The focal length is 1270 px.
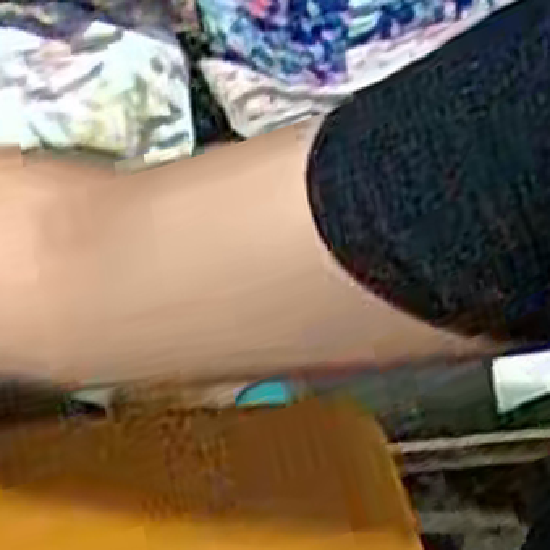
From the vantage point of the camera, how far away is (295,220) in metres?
0.351

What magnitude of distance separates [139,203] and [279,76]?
380 mm

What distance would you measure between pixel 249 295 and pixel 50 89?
1.108 feet

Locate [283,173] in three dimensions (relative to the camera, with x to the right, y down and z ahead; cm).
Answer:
(0.2, -2.7, 34.5)

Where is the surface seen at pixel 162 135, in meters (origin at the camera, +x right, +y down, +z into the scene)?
(-0.063, -0.078, 0.706)

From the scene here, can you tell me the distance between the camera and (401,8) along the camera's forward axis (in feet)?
2.479

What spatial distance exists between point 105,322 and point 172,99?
0.328m

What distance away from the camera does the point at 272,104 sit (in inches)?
29.54

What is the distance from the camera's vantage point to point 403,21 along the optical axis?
0.760 meters

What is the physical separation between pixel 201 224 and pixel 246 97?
38.8 cm

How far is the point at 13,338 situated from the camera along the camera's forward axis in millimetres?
403

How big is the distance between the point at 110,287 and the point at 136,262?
0.013 m

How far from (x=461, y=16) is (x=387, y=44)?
49mm

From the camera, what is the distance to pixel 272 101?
0.750 m

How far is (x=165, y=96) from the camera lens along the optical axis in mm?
702

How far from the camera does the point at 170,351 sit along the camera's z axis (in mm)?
394

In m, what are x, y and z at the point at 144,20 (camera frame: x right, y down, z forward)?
(-0.071, -0.140, 0.689)

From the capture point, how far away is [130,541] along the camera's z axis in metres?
0.769
